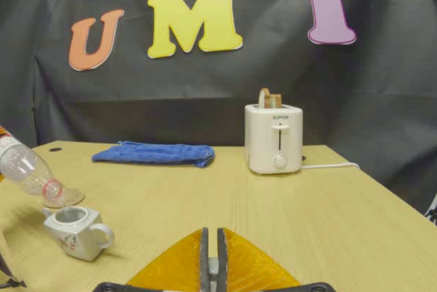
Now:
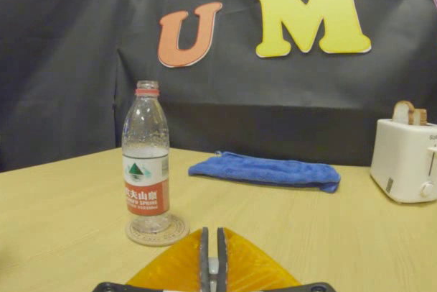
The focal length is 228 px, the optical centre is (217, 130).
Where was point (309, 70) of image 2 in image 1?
[190, 67]
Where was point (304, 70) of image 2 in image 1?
[186, 67]
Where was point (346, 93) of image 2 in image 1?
[219, 85]
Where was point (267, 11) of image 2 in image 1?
[158, 17]
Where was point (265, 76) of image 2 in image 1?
[154, 74]
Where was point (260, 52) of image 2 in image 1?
[150, 53]
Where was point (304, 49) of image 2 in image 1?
[186, 49]
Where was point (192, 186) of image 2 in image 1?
[93, 171]
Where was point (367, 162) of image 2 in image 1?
[242, 143]
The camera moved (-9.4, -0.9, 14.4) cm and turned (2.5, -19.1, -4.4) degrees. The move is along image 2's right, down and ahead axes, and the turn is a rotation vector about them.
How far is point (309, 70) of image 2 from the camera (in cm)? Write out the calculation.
Match in image 1: (190, 67)
Lens distortion: too large to triangulate
Depth ≈ 60.0 cm
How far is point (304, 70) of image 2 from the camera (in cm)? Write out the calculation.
Match in image 1: (186, 67)
Lens distortion: too large to triangulate
Depth ≈ 60.9 cm
